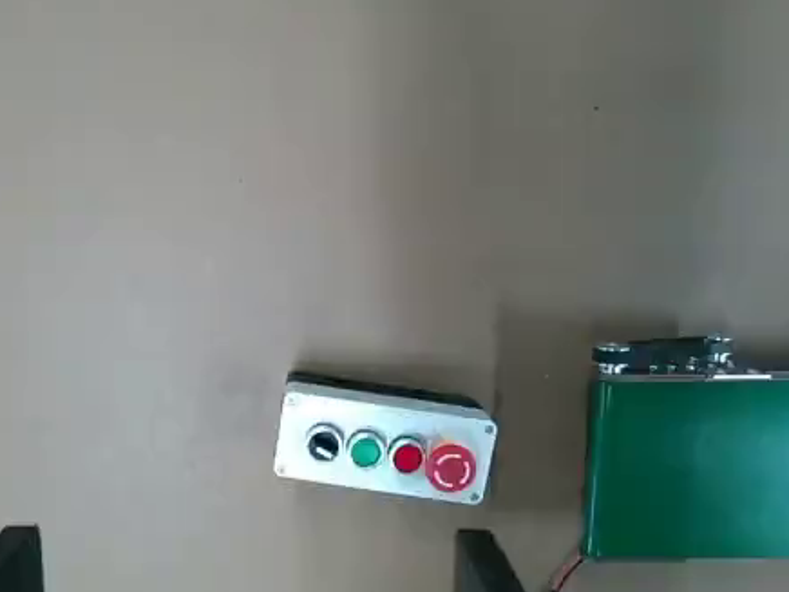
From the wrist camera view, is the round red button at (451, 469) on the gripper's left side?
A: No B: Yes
A
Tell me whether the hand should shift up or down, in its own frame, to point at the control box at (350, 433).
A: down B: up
A
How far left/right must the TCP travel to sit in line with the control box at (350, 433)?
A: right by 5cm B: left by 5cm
A
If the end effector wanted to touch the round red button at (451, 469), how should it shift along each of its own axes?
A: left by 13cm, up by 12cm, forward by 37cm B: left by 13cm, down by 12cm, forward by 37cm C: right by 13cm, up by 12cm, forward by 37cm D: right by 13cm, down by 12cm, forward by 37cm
D
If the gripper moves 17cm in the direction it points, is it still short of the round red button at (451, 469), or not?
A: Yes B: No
A
